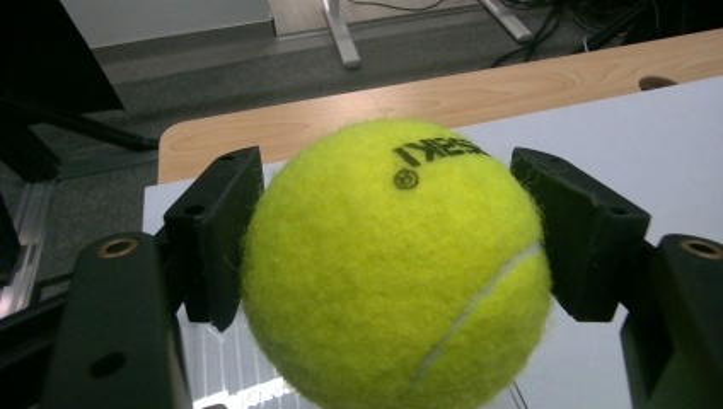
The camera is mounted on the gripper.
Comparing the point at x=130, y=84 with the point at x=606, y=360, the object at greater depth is the point at x=130, y=84.
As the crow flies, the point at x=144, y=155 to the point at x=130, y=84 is 42cm.
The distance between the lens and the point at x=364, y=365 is 7cm.
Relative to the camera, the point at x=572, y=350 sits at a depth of 23cm.
